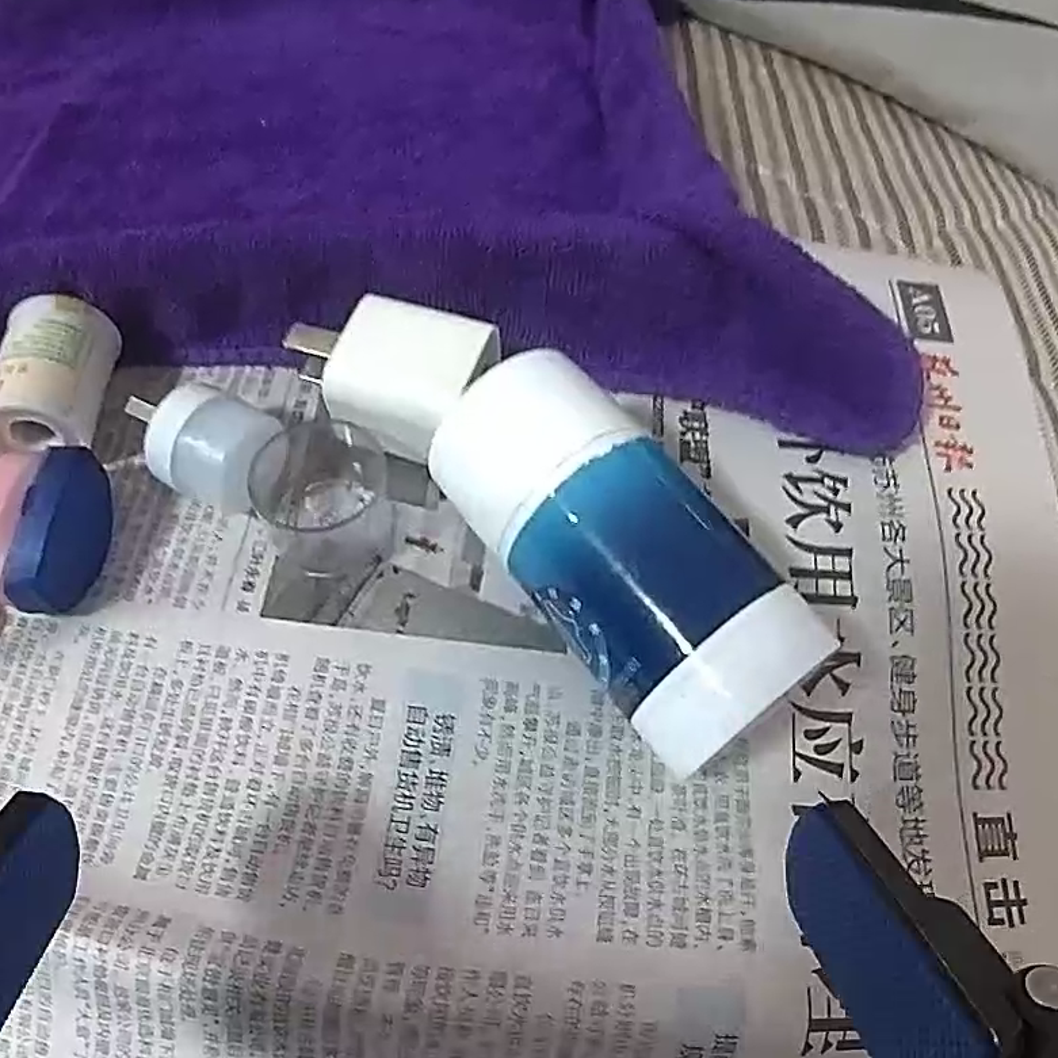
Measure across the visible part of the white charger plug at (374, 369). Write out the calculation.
Real size ≈ 2.8 cm
Opposite edges: (339, 419), (421, 307)
Size in the image = √((421 − 339)² + (419 − 307)²) = 139 px
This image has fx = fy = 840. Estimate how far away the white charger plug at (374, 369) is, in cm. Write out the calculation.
Distance from the camera = focal length × real size / size in the image = 840 × 2.8 / 139 = 16.9 cm
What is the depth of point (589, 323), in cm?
16.8
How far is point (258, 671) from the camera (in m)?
0.156
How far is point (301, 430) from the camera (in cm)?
18.2
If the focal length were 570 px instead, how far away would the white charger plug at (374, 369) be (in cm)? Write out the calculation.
Distance from the camera = focal length × real size / size in the image = 570 × 2.8 / 139 = 11.5 cm
